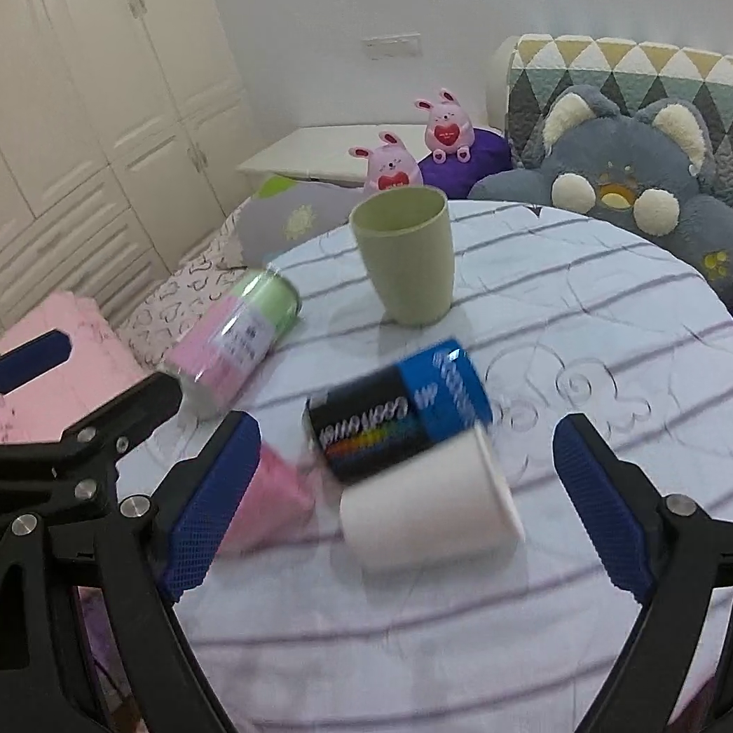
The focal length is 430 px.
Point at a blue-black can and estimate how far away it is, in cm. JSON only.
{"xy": [367, 424], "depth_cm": 25.0}
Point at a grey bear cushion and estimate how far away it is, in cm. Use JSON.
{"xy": [640, 174], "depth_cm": 73.4}
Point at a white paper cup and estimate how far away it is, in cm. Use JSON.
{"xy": [445, 503], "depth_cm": 19.7}
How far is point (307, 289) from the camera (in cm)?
45.3
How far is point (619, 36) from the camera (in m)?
0.857
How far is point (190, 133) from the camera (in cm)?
171.8
